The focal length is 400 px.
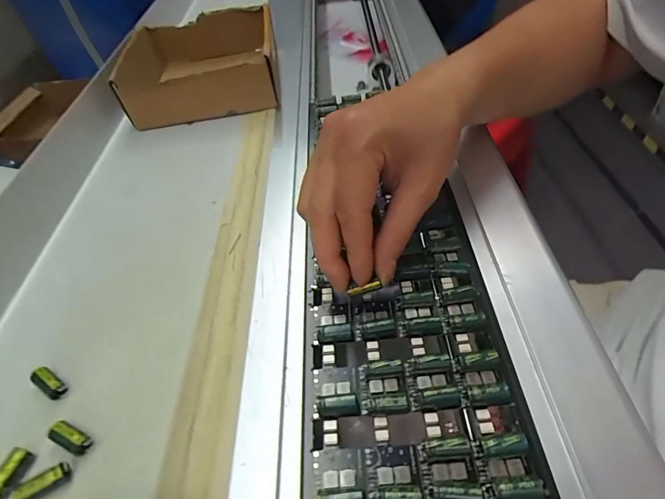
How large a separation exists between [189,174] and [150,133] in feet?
0.304

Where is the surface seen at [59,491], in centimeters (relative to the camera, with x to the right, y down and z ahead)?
(-12.8, 11.3, 18.8)

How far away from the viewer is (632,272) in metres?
1.315

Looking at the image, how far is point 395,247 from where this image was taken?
23.3 cm

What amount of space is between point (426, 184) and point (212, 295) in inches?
5.94

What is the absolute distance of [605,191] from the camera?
130.9 cm

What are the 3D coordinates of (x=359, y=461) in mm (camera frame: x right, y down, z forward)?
(13, 103, 193)

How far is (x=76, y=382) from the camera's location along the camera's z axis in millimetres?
226

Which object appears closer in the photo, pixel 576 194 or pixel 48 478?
pixel 48 478

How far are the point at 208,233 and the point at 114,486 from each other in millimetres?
166

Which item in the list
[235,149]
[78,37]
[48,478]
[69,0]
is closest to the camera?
[48,478]

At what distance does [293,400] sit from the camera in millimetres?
212

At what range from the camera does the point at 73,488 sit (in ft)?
0.621

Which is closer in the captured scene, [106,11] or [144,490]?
[144,490]

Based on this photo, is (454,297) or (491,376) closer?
(491,376)

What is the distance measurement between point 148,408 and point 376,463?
124 millimetres

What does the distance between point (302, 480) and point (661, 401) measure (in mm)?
267

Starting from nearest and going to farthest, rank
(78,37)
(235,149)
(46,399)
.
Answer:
(46,399)
(235,149)
(78,37)

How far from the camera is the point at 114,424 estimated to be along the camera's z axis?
0.211m

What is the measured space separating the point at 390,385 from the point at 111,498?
0.468 ft

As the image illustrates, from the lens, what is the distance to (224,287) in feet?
0.856

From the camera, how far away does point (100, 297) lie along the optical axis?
264 mm

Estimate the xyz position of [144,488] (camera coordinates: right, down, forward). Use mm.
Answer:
(-88, 112, 188)
